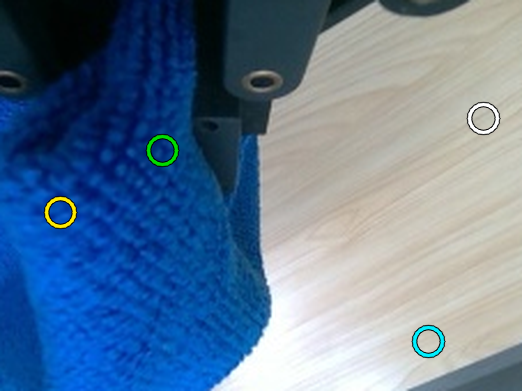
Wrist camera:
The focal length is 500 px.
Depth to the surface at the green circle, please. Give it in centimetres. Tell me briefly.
The surface at the green circle sits about 7.2 cm away.

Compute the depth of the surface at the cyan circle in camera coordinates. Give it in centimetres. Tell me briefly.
36.1 cm or so.

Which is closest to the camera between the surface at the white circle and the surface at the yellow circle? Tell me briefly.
I'd say the surface at the yellow circle.

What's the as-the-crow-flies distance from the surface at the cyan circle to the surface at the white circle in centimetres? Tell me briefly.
My estimate is 17.9 cm.

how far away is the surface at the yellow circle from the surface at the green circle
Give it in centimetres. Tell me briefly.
The distance is about 1.7 cm.

